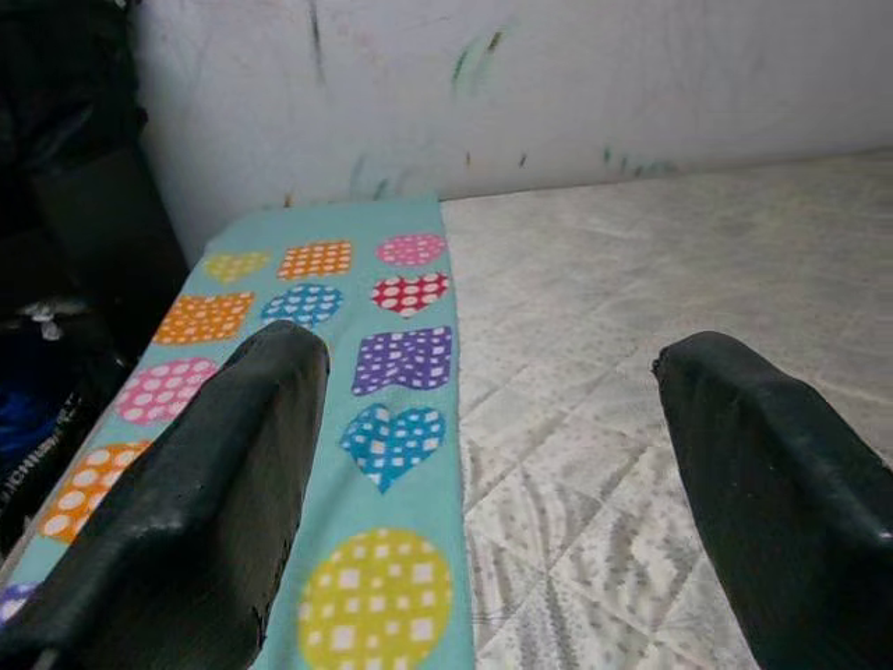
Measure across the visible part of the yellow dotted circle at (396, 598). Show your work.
Actual size ≈ 13.0 cm
Edges: (303, 598), (451, 598)
Size in the image = 451 - 303 = 148 px
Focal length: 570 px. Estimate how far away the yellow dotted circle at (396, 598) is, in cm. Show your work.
Depth = focal length · actual size / size in the image = 570 · 13.0 / 148 = 50.1 cm
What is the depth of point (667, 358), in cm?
10.4
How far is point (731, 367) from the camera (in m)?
0.08
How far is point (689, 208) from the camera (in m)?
1.12
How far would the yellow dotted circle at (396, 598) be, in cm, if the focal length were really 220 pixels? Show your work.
Depth = focal length · actual size / size in the image = 220 · 13.0 / 148 = 19.3 cm
